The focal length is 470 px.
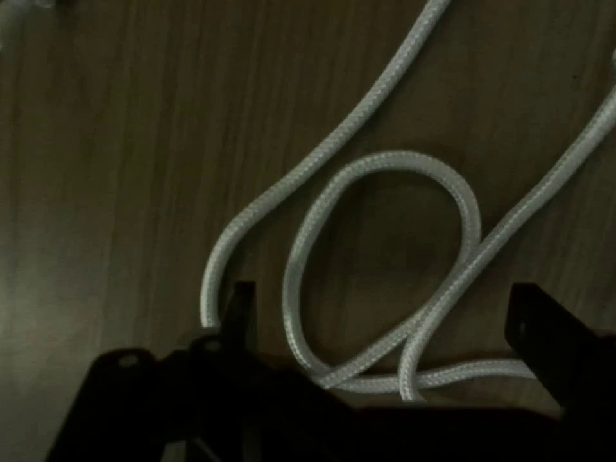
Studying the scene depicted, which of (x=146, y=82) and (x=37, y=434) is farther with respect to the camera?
(x=37, y=434)

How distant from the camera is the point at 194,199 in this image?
17.0 centimetres

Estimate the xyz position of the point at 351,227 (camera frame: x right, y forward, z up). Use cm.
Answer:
(1.6, 17.3, 0.1)

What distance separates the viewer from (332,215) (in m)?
0.173

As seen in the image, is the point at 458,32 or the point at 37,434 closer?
the point at 458,32

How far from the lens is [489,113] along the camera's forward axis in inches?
6.53

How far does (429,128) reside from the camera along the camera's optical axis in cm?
16.7

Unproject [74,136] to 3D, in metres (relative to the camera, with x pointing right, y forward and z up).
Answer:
(-0.083, 0.165, 0.034)

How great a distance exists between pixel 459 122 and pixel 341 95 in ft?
0.139

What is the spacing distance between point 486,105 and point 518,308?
0.229ft

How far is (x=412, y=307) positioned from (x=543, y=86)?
9.0cm

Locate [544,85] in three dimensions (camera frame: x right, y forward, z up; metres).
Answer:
(0.081, 0.164, 0.050)

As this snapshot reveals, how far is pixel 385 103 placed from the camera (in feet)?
0.540

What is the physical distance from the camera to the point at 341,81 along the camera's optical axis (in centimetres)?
16.3

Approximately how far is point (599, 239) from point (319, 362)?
0.113m

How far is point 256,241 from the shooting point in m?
0.174

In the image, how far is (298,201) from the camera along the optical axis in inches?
6.73

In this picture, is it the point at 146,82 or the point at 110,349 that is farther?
the point at 110,349

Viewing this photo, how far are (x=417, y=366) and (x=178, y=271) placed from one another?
3.93 inches

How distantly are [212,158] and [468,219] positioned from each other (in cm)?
9.4

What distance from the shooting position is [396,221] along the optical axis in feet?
0.568
